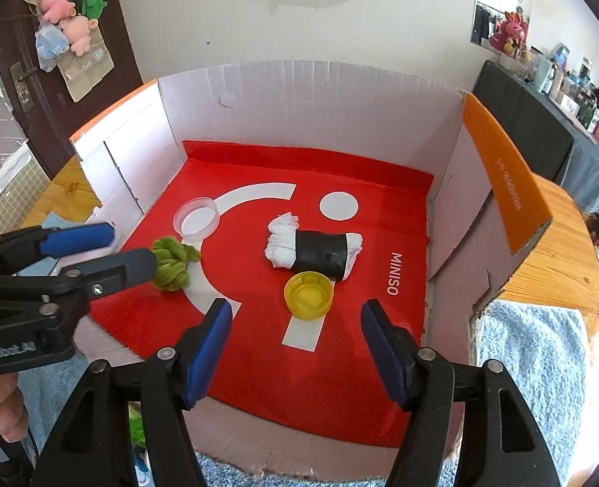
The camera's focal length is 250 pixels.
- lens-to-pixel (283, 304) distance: 16.1 centimeters
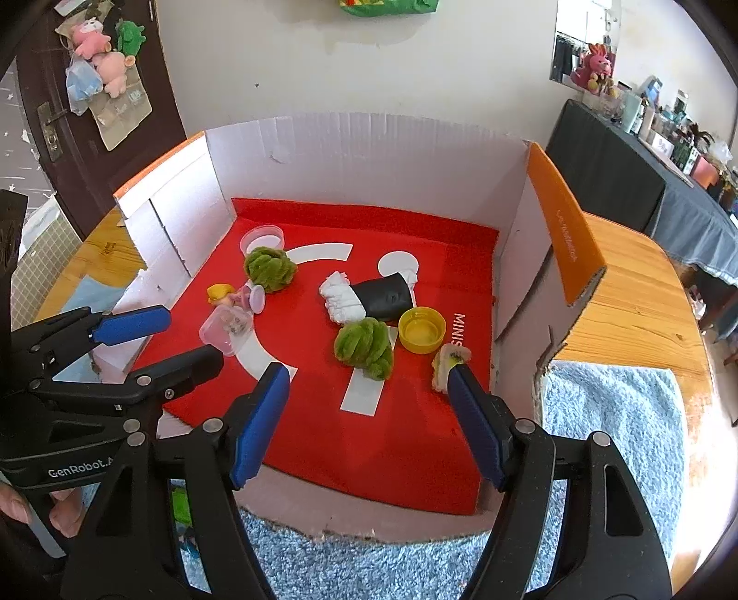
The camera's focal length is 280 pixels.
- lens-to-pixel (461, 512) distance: 10.5 centimeters
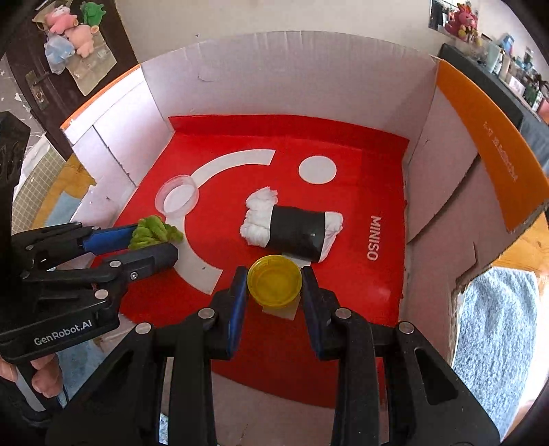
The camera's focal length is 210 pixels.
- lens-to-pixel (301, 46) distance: 11.9 centimeters
